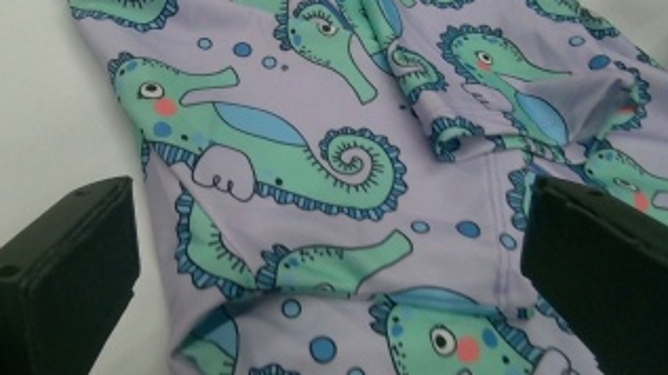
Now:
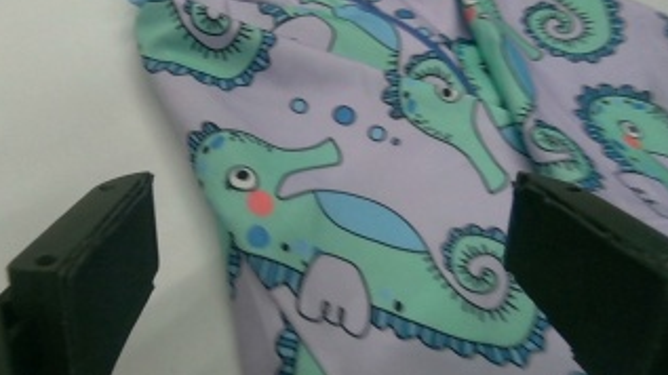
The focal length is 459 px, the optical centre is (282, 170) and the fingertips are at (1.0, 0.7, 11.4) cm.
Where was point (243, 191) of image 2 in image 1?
[151, 99]
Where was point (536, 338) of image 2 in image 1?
[390, 202]
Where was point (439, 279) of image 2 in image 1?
[315, 164]
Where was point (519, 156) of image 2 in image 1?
[385, 75]
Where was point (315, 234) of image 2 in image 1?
[211, 131]
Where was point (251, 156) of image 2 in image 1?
[160, 76]
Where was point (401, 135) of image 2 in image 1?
[289, 63]
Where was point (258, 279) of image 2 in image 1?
[161, 159]
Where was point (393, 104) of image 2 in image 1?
[282, 39]
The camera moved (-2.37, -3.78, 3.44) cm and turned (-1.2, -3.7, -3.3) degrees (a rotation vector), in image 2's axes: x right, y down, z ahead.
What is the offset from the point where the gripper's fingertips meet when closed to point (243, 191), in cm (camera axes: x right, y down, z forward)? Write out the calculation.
Same point in image 1: (151, 99)
Lens distortion: small
Corrected for the turn = (151, 99) rotated by (1.2, 3.7, 3.3) degrees = (187, 84)
Parallax in y = 84 - 191 = -107 px
Pixels from centre = 84 - 170 = -86 px
Depth = (focal length × move down - pixels from centre × move ahead) / parallax = (459 × (-3.78) - (-86) × 3.44) / (-107) = (-1735.02 - (-295.84)) / (-107) = -1439.18 / (-107) = 13.5 cm
Right of the camera = (x - centre x) × depth / focal length = (243 - 282) × 13.5 / 459 = -1.1 cm
Down from the camera = (y - centre y) × depth / focal length = (191 - 170) × 13.5 / 459 = 0.6 cm
Offset = (right, down, depth) - fingertips = (-1.1, 0.6, 13.5) - (1.0, 0.7, 11.4) = (-2.1, -0.1, 2.1) cm
Between the fingers? no
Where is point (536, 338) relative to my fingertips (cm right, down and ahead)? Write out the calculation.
Same point in image 1: (390, 202)
Lens distortion: small
Corrected for the turn = (390, 202) rotated by (1.2, 3.7, 3.3) degrees = (420, 200)
Parallax in y = 200 - 338 = -138 px
Pixels from centre = 200 - 170 = 30 px
Depth = (focal length × move down - pixels from centre × move ahead) / parallax = (459 × (-3.78) - 30 × 3.44) / (-138) = (-1735.02 - 103.2) / (-138) = -1838.22 / (-138) = 13.3 cm
Right of the camera = (x - centre x) × depth / focal length = (536 - 282) × 13.3 / 459 = 7.4 cm
Down from the camera = (y - centre y) × depth / focal length = (338 - 170) × 13.3 / 459 = 4.9 cm
Offset = (right, down, depth) - fingertips = (7.4, 4.9, 13.3) - (1.0, 0.7, 11.4) = (6.4, 4.2, 1.9) cm
Between the fingers? no
